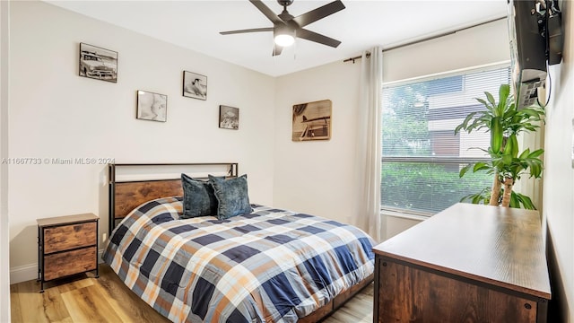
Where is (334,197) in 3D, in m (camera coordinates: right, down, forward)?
(0.69, 0.52, 4.01)

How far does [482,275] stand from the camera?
0.74 meters

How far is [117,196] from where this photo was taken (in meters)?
2.98

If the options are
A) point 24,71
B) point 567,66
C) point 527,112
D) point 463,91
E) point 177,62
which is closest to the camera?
point 567,66

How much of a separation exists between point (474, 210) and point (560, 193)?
823 mm

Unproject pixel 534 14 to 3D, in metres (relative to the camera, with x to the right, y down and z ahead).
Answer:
(0.83, -0.49, 0.93)

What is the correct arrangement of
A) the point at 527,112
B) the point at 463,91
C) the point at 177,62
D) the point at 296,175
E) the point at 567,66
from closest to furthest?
1. the point at 567,66
2. the point at 527,112
3. the point at 463,91
4. the point at 177,62
5. the point at 296,175

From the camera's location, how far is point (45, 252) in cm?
237

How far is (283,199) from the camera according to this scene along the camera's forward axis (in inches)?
185

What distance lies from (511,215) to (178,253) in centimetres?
218

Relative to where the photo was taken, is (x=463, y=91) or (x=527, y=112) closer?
(x=527, y=112)

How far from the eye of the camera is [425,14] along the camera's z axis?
2.70 meters

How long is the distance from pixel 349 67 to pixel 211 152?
7.41ft

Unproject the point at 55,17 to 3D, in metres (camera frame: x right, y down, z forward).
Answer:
(-2.23, -1.38, 2.68)

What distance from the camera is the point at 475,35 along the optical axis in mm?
2852

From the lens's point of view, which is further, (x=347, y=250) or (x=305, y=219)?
(x=305, y=219)

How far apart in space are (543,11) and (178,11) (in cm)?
280

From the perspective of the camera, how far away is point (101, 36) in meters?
2.96

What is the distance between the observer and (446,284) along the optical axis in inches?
31.5

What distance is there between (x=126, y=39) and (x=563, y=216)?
150 inches

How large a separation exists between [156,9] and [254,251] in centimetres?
247

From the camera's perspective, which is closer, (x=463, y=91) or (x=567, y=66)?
(x=567, y=66)

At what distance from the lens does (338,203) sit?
156 inches
